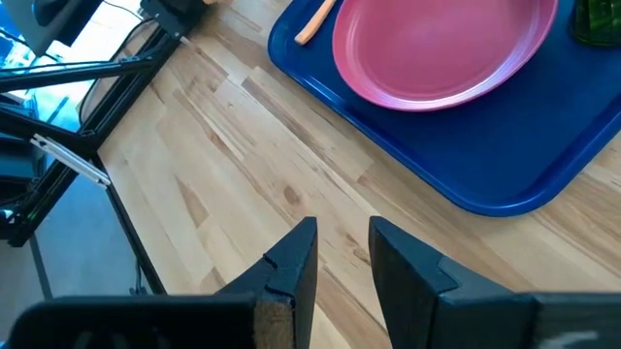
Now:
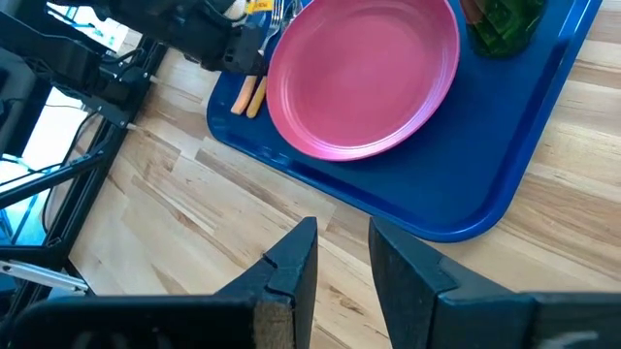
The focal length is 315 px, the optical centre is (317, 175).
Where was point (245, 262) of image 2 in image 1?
[269, 194]
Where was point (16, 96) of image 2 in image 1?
out of view
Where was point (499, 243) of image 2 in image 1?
[529, 233]
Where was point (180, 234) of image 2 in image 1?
[210, 153]
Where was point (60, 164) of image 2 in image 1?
[106, 61]
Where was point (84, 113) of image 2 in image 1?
[139, 18]
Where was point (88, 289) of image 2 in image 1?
[110, 184]
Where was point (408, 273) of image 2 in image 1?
on the gripper
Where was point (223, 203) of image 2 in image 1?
[260, 133]
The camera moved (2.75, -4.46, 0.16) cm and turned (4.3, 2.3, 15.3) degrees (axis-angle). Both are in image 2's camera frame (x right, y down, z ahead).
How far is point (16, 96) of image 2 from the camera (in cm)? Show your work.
Match in image 1: out of view, so can't triangulate
Depth ≈ 79.9 cm
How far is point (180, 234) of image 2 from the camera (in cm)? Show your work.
Match in image 1: (210, 153)
Lens distortion: small
Corrected for the turn = (210, 153) rotated by (-4.3, -2.3, -15.3) degrees = (197, 207)
Disparity in y = 207 - 234 = -27 px
Pixels from centre = 207 - 175 = 32 px
Depth = (focal length * move down - pixels from centre * move ahead) / disparity = (315 * (-4.46) - 32 * 0.16) / (-27) = (-1404.9 - 5.12) / (-27) = -1410.02 / (-27) = 52.2 cm
